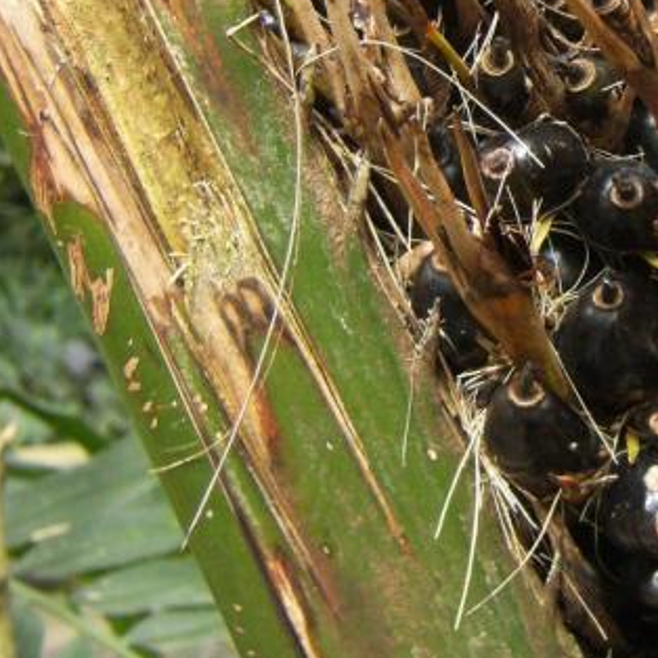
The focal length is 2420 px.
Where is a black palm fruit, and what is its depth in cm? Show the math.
Pixel: (617, 340)
Opposite edges: (615, 413), (619, 271)
Span in pixels = √((619 - 615)² + (413 - 271)²) = 142 px
Actual span ≈ 3.6 cm
Distance from the camera = focal length × actual span / span in pixels = 2420 × 3.6 / 142 = 61.4 cm
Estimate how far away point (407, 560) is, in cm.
59.5
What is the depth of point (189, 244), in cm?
61.3
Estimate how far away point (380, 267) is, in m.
0.62
